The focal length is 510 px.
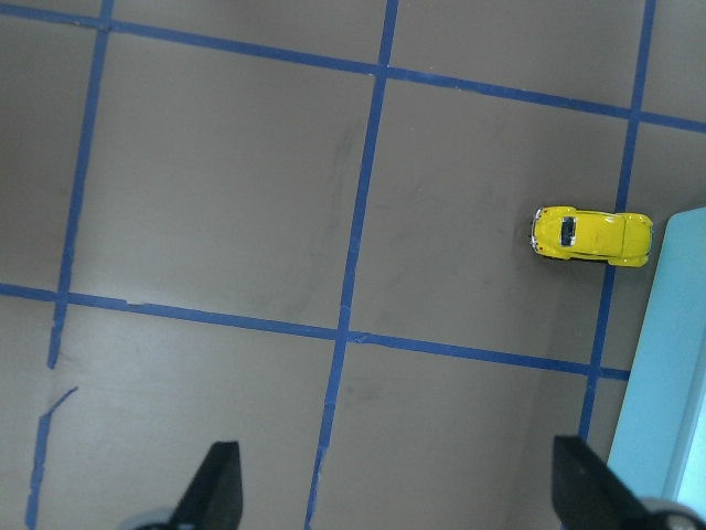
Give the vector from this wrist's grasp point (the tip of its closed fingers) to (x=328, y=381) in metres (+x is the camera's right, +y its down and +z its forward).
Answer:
(-0.038, 0.042, 0.274)

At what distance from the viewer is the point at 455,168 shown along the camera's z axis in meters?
0.430

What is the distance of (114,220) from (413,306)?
256mm

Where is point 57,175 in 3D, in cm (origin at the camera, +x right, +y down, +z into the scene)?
(-24.3, -7.0, 41.0)

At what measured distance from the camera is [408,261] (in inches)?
17.00

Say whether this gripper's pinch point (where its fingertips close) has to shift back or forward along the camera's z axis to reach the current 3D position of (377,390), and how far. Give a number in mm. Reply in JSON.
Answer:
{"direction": "forward", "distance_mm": 277}

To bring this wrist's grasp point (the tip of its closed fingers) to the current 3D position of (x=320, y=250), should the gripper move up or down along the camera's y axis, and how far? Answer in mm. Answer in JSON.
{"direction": "up", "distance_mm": 70}

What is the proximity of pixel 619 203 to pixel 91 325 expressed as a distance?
1.502 ft

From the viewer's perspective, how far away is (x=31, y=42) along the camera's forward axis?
0.403 m

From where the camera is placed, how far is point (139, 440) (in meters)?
0.427

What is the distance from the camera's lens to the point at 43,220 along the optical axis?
0.411 meters

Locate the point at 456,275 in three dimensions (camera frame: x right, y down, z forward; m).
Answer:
(0.082, 0.012, 0.435)

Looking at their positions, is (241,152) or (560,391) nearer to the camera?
(241,152)

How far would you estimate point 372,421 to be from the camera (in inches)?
17.24

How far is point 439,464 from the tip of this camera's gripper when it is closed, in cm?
31.3

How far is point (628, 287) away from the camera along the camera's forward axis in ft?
1.462

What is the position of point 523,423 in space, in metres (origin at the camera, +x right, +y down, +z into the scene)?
(0.143, 0.142, 0.446)

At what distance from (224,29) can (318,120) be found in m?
0.104

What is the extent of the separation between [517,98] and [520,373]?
9.26 inches

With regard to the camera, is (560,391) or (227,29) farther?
(560,391)

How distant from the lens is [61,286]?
41.5 centimetres

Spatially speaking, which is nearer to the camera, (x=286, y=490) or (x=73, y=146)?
(x=73, y=146)

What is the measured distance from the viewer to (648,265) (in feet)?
1.462

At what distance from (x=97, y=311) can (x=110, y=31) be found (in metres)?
0.226

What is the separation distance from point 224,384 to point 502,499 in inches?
10.35
